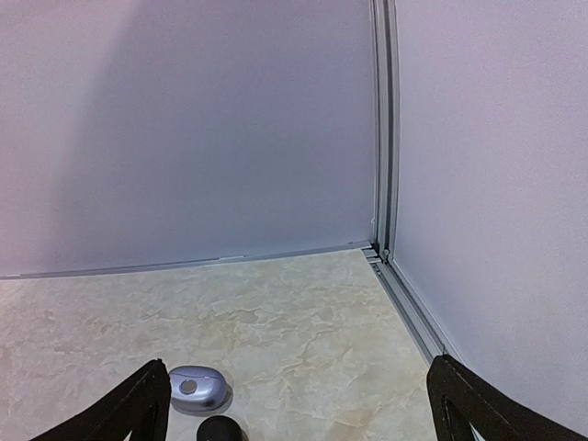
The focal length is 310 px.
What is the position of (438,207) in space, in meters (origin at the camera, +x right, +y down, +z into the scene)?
(0.180, -0.015, 0.366)

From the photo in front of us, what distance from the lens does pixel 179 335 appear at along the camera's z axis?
13.62 inches

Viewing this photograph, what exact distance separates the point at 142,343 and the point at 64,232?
312 mm

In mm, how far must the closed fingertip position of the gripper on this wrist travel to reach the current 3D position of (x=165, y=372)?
46

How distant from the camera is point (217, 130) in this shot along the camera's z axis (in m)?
0.451

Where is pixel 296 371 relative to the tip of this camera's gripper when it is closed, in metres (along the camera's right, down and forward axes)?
(0.000, 0.103, 0.201)

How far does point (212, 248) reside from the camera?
0.526 metres

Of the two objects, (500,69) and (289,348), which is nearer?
(500,69)

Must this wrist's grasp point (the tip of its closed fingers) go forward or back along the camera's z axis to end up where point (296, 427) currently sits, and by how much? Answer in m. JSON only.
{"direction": "forward", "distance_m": 0.140}

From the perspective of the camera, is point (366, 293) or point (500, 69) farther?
point (366, 293)

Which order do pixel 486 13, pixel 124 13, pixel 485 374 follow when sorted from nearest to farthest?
pixel 486 13 < pixel 485 374 < pixel 124 13

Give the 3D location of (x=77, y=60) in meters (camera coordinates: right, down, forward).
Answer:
(-0.345, -0.253, 0.369)

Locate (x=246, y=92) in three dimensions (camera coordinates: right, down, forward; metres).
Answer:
(-0.072, -0.188, 0.434)

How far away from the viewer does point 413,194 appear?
0.436 meters

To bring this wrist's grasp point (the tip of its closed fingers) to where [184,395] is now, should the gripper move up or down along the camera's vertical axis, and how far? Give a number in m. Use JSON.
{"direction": "down", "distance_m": 0.106}

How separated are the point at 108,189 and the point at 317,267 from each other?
0.367 meters

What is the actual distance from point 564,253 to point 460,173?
158 millimetres

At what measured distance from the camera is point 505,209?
0.237 meters

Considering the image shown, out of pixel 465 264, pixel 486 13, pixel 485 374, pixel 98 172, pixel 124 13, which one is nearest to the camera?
pixel 486 13

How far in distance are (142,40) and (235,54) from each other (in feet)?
0.482

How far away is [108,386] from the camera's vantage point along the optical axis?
0.878 feet

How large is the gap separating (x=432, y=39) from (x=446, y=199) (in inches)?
7.70

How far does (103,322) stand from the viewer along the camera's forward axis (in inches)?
14.27

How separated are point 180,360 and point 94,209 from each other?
0.325m

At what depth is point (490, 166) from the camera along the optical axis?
0.254m

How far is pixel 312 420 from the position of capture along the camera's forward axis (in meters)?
0.239

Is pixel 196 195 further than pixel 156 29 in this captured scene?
Yes
